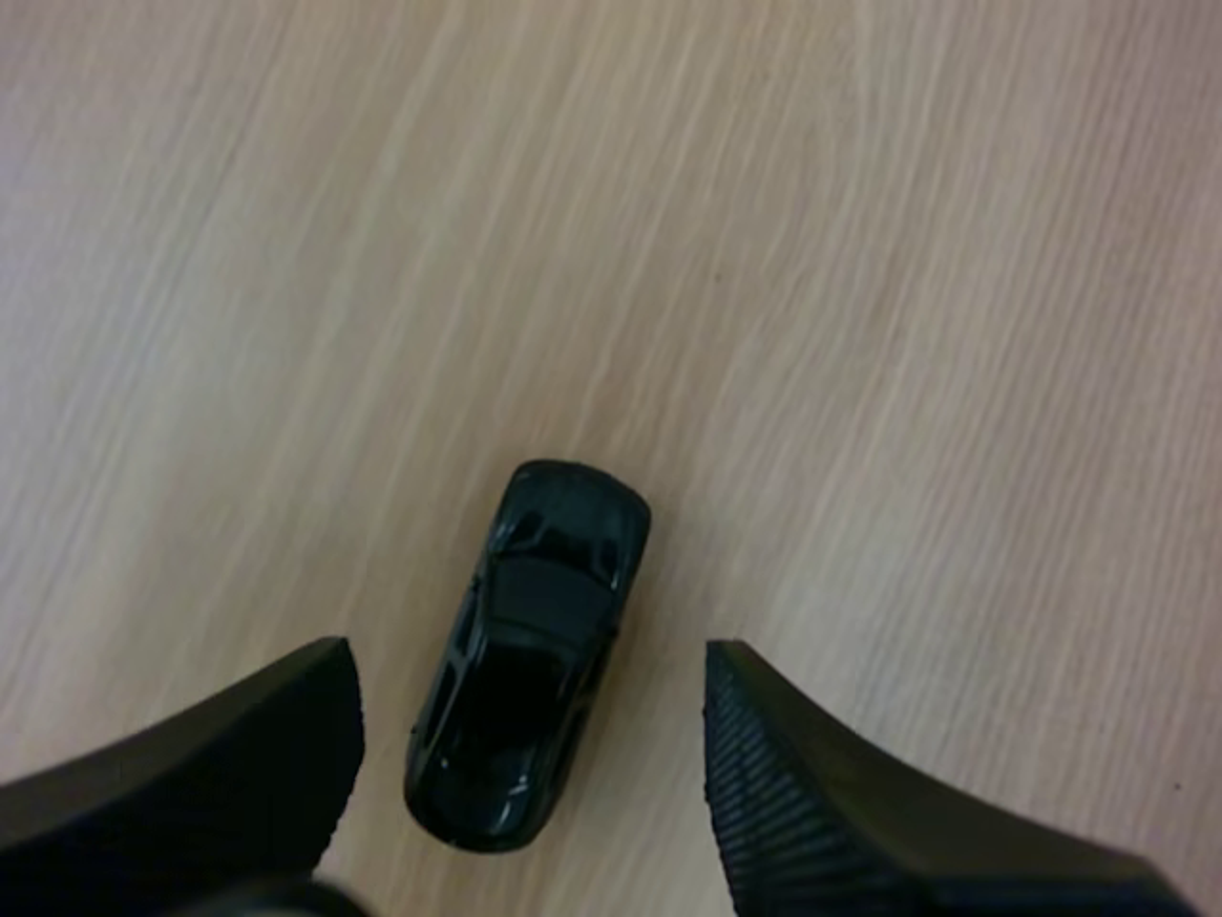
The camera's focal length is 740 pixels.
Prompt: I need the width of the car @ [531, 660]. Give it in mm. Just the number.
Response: 27

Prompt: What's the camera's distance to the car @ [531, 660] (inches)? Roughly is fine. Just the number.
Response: 5

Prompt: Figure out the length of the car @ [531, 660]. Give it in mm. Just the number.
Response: 68

